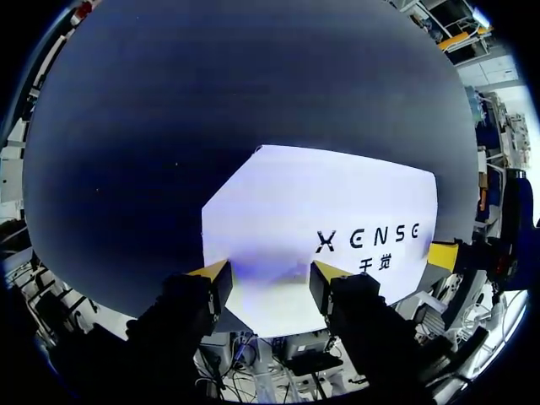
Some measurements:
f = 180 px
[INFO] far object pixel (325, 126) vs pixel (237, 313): Pixel (325, 126)
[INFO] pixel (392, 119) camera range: 6.4 inches
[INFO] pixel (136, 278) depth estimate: 5.2 inches
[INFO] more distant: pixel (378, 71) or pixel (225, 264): Pixel (378, 71)
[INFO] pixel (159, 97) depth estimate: 4.8 inches
